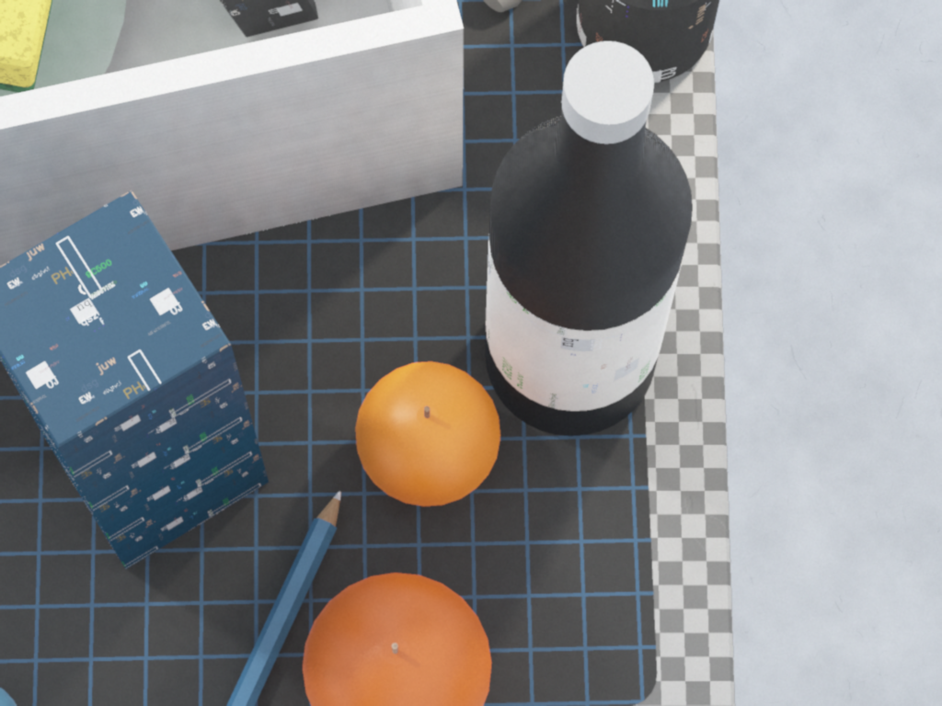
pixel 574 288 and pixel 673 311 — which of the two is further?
pixel 673 311

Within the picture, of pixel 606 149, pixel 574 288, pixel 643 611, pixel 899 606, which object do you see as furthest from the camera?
pixel 899 606

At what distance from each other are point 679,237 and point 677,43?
0.207 m

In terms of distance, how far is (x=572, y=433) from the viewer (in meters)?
1.130

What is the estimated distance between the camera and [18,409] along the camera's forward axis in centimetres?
113.7

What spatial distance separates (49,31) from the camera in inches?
46.37

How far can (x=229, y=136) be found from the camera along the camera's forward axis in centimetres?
105.3

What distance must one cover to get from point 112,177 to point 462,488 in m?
0.195

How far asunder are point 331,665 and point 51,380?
18.4 cm

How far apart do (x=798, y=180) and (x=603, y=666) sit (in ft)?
3.062

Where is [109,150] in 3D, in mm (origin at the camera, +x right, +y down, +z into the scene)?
(-146, -82, 1038)

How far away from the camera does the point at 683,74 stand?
1.187 metres

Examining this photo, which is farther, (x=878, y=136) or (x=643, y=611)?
(x=878, y=136)

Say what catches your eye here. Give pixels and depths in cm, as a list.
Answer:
- bottle (585,251): 93.7 cm

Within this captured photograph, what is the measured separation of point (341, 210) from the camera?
3.817ft

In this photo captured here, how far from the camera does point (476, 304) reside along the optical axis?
1.153 metres

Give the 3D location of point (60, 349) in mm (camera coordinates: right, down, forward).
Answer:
(-149, -1, 936)

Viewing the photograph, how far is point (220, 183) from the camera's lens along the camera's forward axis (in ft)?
3.604
